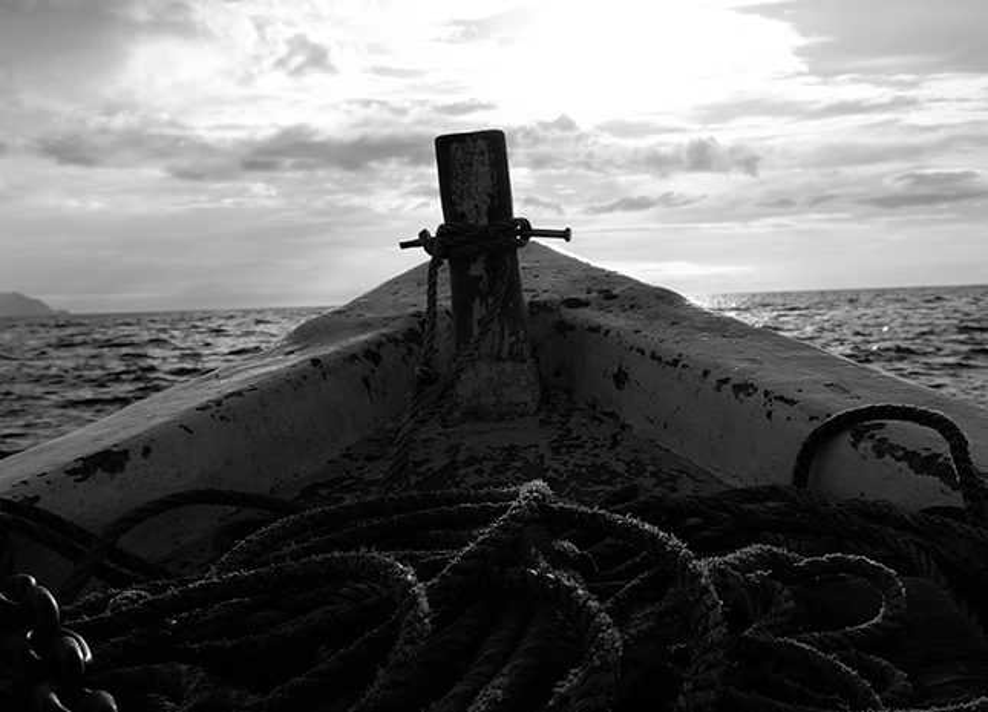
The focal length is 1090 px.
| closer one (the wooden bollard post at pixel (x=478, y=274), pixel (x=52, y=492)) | pixel (x=52, y=492) |
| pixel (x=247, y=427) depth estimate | 1.5 meters |
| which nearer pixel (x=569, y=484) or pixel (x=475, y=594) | pixel (x=475, y=594) |
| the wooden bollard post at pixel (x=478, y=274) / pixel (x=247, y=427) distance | 0.4 meters |
